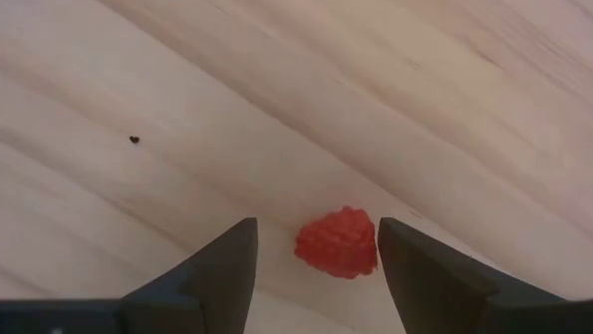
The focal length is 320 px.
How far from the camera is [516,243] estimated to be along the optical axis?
13.0 centimetres

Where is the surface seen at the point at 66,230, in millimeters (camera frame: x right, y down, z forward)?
(-80, 22, 110)

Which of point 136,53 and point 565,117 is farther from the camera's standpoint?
point 565,117

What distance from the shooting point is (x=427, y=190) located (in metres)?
0.124

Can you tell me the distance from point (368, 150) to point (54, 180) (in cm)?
11.1

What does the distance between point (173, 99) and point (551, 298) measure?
11.4 cm

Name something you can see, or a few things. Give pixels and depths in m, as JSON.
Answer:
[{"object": "small red raspberry", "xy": [339, 243], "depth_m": 0.106}]

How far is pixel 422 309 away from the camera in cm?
7.9

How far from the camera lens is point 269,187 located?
0.117m

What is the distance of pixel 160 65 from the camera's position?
111 mm

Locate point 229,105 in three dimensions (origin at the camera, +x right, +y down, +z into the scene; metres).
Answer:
(-0.024, -0.022, 0.114)

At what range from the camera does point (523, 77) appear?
0.416 ft

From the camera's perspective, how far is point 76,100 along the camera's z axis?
0.108 m

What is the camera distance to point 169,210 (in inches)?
4.48

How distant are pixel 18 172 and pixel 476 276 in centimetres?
13.9

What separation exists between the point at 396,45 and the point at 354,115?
3.0cm

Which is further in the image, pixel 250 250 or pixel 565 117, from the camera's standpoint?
pixel 565 117
